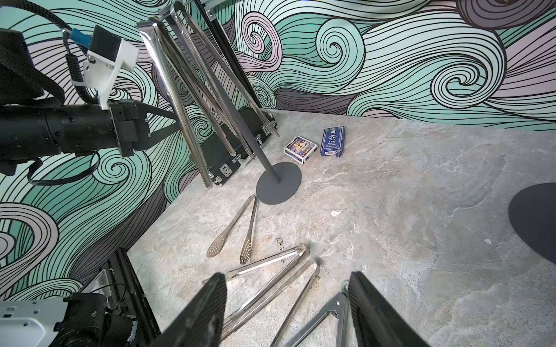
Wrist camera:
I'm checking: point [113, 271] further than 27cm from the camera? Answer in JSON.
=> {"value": true}
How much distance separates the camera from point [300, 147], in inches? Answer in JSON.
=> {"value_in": 24.0}
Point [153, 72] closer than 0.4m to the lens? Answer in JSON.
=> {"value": false}
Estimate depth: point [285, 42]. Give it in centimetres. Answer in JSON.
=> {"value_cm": 62.2}
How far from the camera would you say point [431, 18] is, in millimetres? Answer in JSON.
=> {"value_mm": 383}
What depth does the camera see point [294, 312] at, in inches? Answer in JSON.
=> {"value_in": 14.0}
